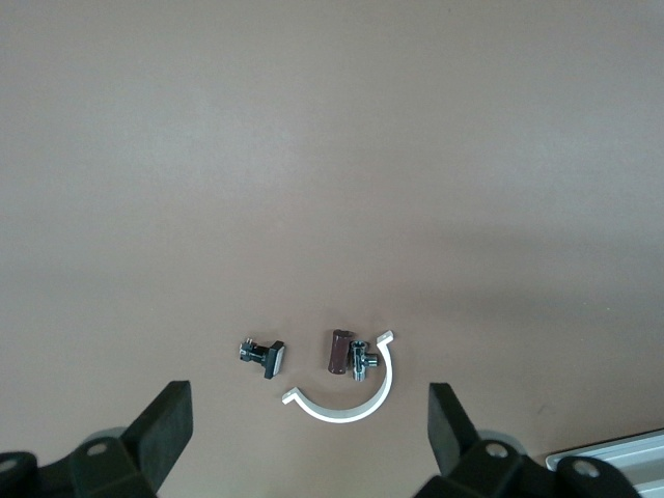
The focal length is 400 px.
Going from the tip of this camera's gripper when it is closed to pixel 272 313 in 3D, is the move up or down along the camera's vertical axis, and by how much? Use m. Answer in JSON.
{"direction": "down", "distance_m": 0.030}

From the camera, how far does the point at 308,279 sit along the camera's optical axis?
0.605m

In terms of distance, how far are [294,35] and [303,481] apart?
0.686 meters

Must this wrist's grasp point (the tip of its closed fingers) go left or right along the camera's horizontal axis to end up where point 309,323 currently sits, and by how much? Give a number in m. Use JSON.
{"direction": "left", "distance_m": 0.029}

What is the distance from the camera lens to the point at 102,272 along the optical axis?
0.616 meters

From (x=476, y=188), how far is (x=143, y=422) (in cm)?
54.0

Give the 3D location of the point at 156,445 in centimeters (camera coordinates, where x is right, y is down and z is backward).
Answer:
(-5.4, 5.8, -12.1)

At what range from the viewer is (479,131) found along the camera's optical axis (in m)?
0.558

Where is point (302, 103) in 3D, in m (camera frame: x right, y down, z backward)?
(-0.046, -0.211, -0.563)

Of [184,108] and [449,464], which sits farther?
[184,108]

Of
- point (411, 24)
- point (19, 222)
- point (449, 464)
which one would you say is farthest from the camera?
point (19, 222)

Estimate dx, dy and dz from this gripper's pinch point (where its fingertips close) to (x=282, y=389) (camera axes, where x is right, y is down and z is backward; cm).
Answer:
(-7.3, 15.3, -47.2)

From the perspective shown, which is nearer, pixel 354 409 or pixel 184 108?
pixel 184 108

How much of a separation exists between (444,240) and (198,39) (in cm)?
44.7

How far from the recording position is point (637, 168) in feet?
1.828

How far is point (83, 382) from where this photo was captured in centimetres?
64.9

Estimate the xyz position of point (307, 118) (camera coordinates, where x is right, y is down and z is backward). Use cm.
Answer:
(-3.9, -19.0, -56.6)

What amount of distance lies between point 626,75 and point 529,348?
0.402 metres

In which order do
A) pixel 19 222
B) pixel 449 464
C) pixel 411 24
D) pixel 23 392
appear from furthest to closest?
pixel 23 392 → pixel 19 222 → pixel 411 24 → pixel 449 464

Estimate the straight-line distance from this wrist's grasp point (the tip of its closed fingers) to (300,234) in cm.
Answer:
44.1

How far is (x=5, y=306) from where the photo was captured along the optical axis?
0.632 metres

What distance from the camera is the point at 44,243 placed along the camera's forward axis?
24.12 inches

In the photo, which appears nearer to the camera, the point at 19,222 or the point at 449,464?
the point at 449,464

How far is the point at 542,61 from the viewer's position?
54.0 cm

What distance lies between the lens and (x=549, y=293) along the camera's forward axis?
0.592 meters

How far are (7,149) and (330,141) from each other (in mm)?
479

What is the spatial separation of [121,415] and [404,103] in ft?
2.163
